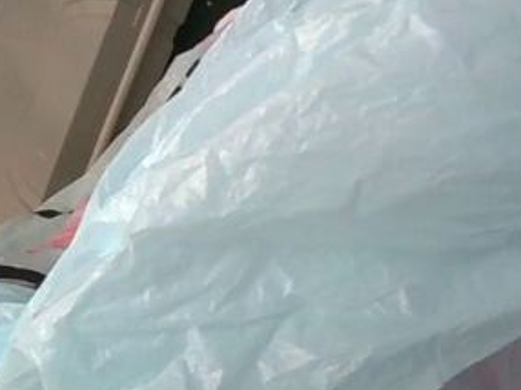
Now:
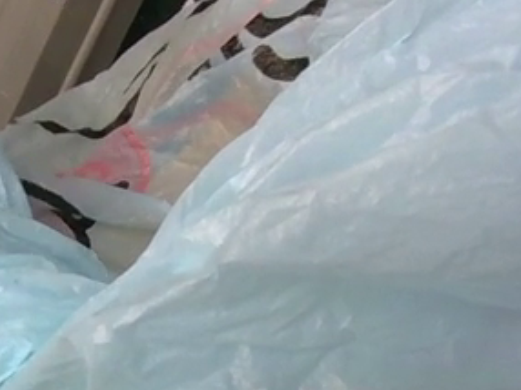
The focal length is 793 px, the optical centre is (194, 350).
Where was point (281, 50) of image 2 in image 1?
hidden
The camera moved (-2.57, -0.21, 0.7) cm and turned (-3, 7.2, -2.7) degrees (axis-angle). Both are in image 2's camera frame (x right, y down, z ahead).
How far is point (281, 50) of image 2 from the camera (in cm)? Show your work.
In image 1: hidden, so can't triangulate
Depth ≈ 18.6 cm
